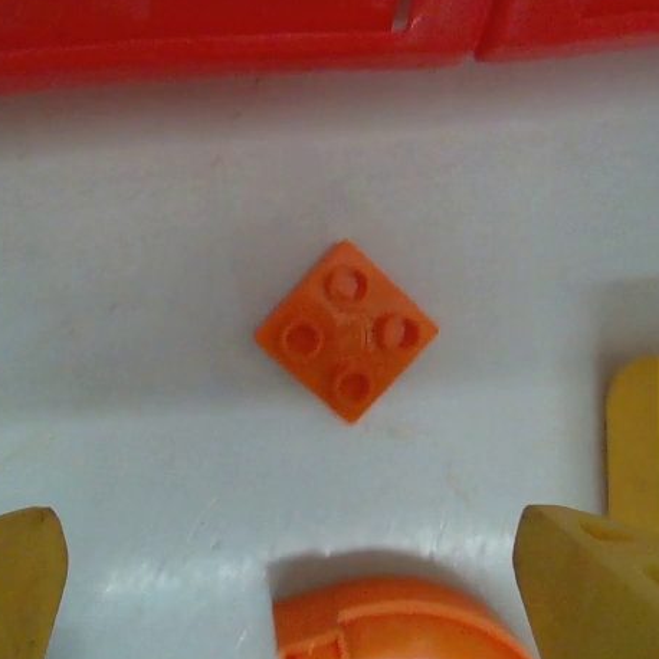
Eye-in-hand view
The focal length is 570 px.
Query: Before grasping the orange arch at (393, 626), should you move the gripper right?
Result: yes
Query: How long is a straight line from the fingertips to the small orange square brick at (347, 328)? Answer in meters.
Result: 0.051 m
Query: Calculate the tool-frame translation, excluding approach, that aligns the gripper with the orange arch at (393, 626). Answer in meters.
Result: 0.026 m right and 0.052 m down
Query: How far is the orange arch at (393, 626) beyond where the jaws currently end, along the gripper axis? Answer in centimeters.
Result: 2.2 cm
